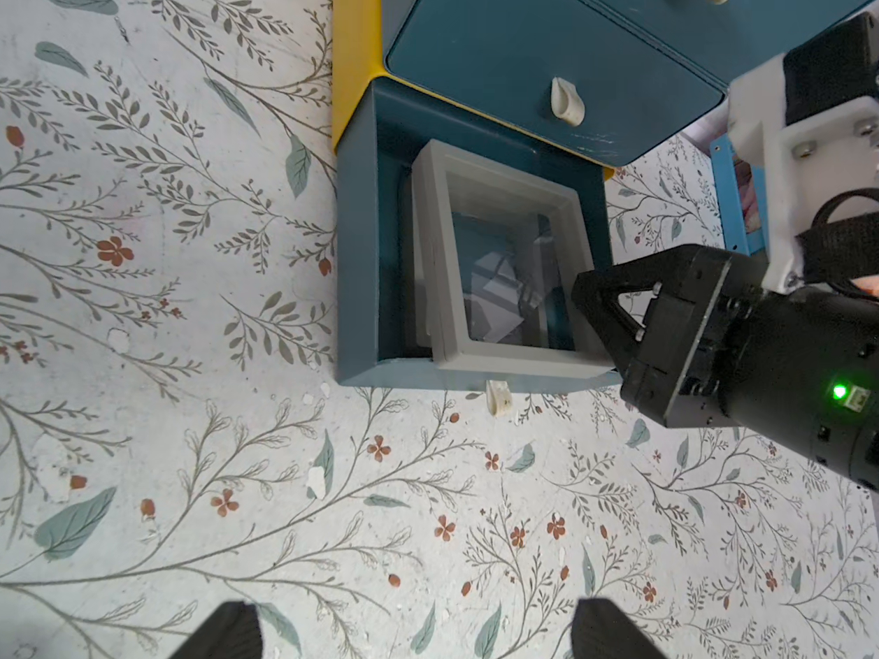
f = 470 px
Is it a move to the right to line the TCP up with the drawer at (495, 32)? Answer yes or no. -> Yes
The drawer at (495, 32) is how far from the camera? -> 21.6 cm from the camera.
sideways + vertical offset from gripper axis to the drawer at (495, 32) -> Move the gripper 3.2 cm to the right and 11.6 cm up.
